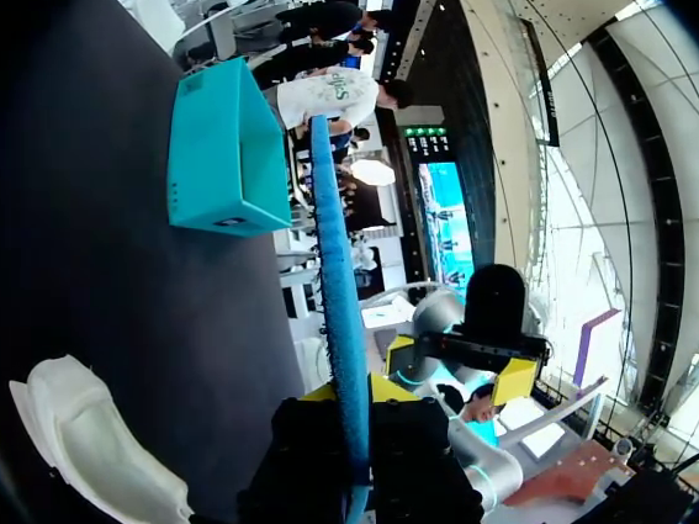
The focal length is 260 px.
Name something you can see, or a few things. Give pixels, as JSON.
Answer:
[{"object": "shoe", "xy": [96, 459]}, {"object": "insole", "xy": [335, 279]}]

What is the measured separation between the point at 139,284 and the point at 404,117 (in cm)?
762.3

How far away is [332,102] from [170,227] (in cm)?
146.7

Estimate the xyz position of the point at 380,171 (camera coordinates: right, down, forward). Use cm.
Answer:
(66.7, -200.7, 554.7)

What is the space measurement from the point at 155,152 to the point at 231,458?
0.540 meters

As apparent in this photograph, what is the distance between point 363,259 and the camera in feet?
11.232

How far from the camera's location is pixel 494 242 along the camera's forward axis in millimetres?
5404

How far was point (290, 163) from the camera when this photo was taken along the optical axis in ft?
6.407

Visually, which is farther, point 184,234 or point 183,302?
point 184,234

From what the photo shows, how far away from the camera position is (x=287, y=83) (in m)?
1.431

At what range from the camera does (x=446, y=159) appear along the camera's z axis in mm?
6425

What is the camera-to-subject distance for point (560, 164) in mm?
3811

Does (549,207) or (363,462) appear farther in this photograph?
(549,207)

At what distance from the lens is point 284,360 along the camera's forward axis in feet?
2.752

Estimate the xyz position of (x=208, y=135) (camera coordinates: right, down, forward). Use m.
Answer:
(-0.226, -0.204, 0.338)

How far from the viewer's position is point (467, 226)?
6.365 meters

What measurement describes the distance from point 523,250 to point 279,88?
585.0cm

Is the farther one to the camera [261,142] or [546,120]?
[546,120]
